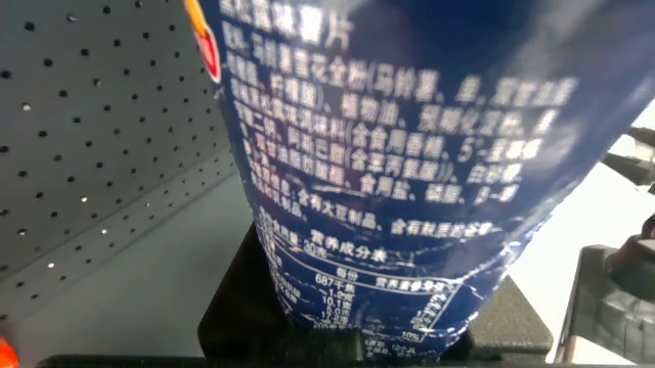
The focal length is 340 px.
Operator: Tell me how far into the scene point (425,239) sits, measured from the camera. Give it in centimeters. Tell me briefly.
Robot: The camera is 5.1cm from point (425,239).
Operator: How far is point (137,317) from where the picture was taken, in centimeters? Tell me briefly.
Robot: Roughly 32.3cm from the viewpoint.
Operator: Depth of point (225,200) minus depth of point (60,109), in centimeters? Tell me briefly.
Robot: Point (225,200) sits 19.3cm further back.
Operator: Estimate depth: point (189,108). Give it in centimeters. Tell me briefly.
Robot: Estimated at 36.1cm.
